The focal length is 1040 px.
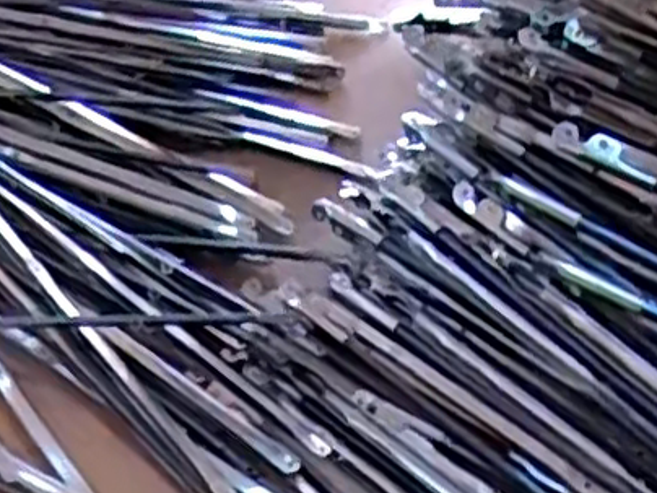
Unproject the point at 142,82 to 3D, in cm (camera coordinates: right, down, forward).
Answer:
(-6.9, -6.1, 37.7)

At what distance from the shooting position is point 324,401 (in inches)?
10.93

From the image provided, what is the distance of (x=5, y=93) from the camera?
0.37 meters

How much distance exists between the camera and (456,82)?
0.29 meters

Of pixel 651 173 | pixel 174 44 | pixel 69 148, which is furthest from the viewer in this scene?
pixel 174 44

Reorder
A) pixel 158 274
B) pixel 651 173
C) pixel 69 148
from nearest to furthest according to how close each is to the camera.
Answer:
1. pixel 651 173
2. pixel 158 274
3. pixel 69 148

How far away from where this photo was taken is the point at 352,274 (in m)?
0.30

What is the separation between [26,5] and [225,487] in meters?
0.23

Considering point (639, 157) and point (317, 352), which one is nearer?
point (639, 157)

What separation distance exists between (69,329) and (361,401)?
8.3 cm

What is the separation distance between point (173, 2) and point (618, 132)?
0.21m

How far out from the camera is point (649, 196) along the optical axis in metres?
0.25

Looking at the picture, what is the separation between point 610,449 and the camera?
0.24 m

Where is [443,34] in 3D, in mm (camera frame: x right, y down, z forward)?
(33, -62, 298)

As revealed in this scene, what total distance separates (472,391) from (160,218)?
0.375 feet

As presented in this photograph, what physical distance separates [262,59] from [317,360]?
135 millimetres

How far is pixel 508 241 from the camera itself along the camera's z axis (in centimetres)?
26.9

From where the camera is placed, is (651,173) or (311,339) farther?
(311,339)

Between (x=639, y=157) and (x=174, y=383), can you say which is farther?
(x=174, y=383)

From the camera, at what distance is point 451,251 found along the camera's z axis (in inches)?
11.16

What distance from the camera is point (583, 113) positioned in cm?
25.6

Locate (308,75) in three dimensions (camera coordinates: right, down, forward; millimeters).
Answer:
(-7, -62, 374)
